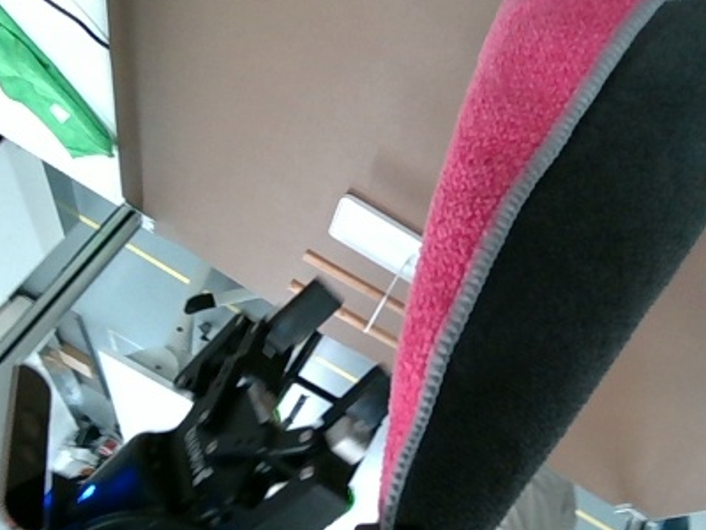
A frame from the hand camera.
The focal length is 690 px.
[request] What's the length of the vector from the spot at x=256, y=216 to the spot at x=630, y=159? (in cm) Digits only.
[reply] 95.0
[request] Where in the image can you see a rack? (Use 'none' if it's out of view.)
[reply] x=362, y=251
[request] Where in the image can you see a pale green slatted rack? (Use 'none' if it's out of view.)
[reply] none
[request] Looking at this photo, is the spot at x=705, y=234 or the spot at x=45, y=156 farther from where the picture was taken?
[reply] spot at x=45, y=156
[request] Do you have the towel in sight?
[reply] Yes.
